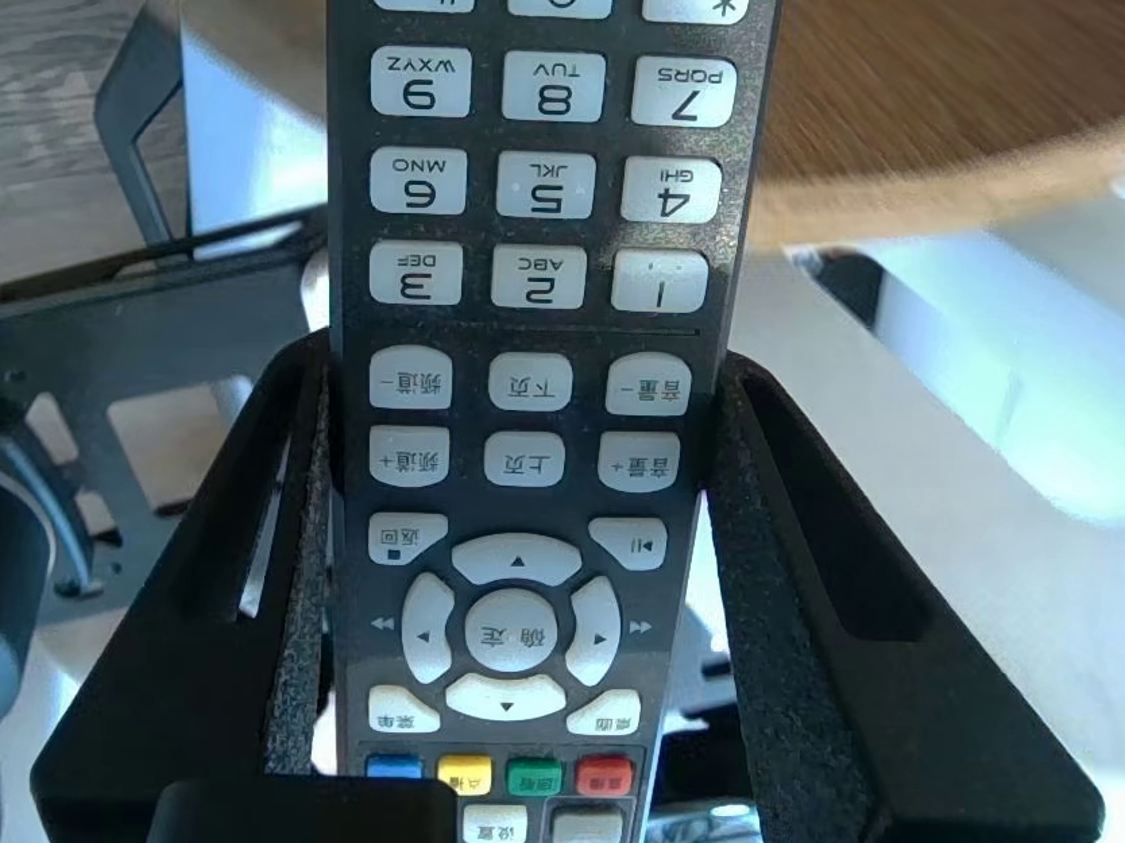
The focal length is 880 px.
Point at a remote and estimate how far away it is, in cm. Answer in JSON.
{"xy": [551, 22], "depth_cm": 10.4}
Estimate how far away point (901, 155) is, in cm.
21.1
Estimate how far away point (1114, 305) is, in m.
0.237
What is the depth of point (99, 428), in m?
0.337
